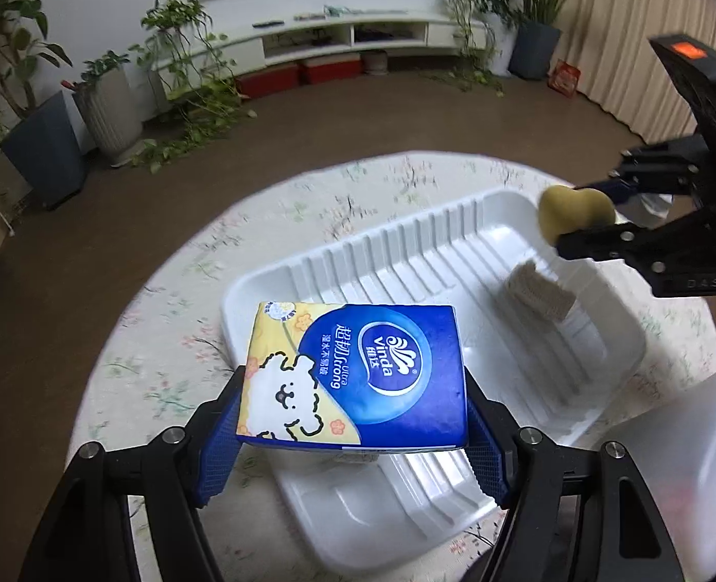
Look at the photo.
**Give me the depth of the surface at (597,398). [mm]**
158 millimetres.

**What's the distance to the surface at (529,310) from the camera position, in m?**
0.226 metres.

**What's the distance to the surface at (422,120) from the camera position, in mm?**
1300 millimetres.

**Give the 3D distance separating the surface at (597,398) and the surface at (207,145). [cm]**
151.9 centimetres.

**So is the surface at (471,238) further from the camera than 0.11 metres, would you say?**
Yes.

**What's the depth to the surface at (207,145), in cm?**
120.4 centimetres.

